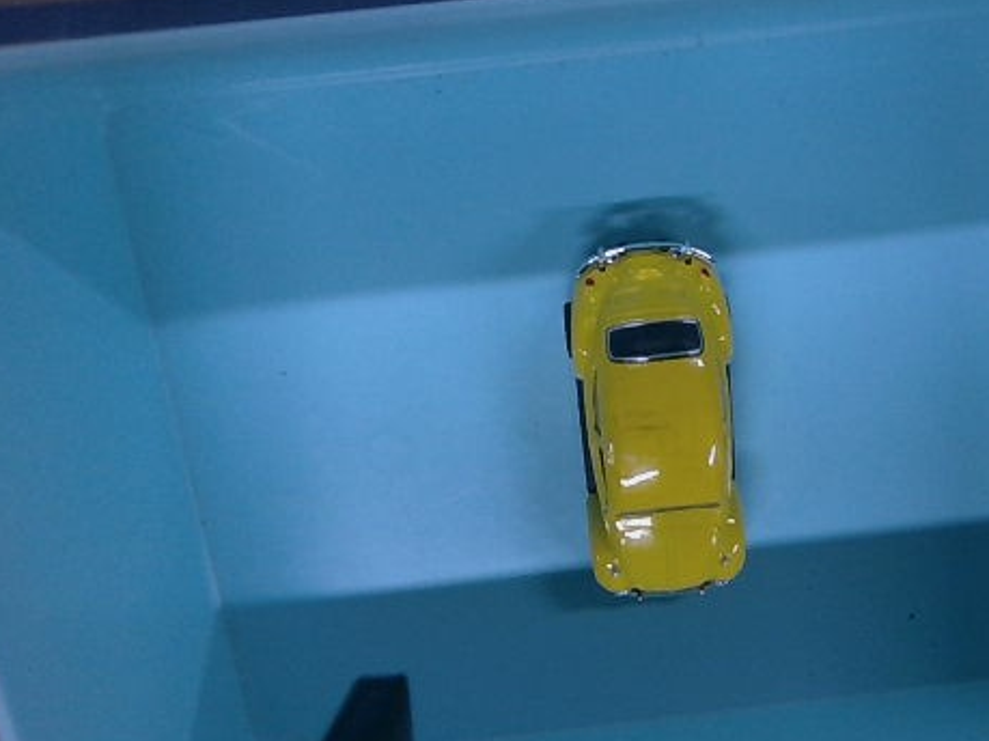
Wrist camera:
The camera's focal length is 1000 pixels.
How far is the car near [647, 319] from the tool's pointing line, up or down, in the wrist camera image in metres?
Answer: 0.052 up
At what distance from the camera does the car near [647, 319] appear in metres? Number only.
Answer: 0.268
How far is the car near [647, 319] laterally from where the fingertips are in metres?
Answer: 0.009 left
